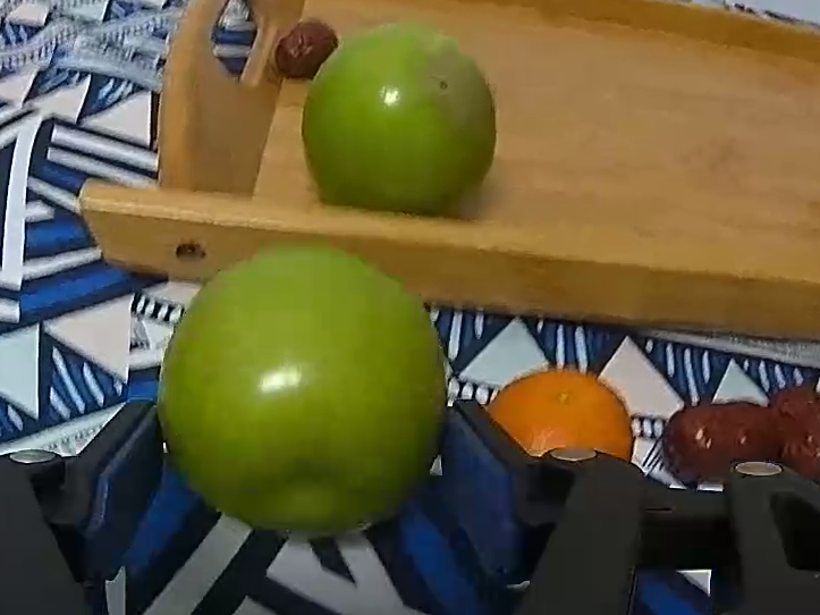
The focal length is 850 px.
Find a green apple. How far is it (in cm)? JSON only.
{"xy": [302, 373], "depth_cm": 12.1}
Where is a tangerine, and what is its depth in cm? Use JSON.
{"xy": [548, 409], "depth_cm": 17.5}
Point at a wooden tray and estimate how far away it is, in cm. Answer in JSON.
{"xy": [674, 178], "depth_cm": 29.4}
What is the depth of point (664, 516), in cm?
9.0
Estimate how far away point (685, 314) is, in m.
0.226
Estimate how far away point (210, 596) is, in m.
0.163
